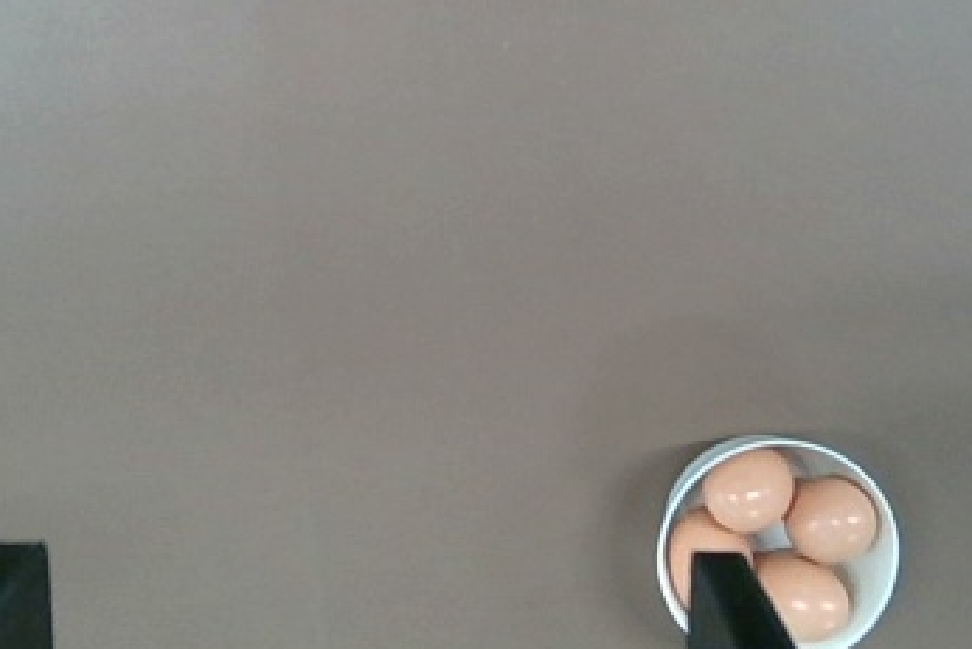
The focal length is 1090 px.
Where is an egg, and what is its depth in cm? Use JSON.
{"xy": [832, 523], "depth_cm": 51.5}
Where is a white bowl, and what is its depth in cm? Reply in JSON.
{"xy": [872, 580], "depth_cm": 52.5}
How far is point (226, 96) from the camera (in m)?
0.561
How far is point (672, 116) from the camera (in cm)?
55.6
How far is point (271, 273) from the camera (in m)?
0.568
